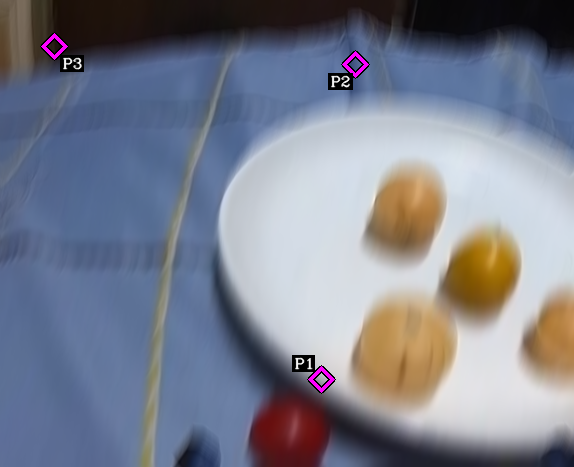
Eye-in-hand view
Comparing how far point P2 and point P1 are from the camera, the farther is point P2.
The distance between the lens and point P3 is 104.4 centimetres.
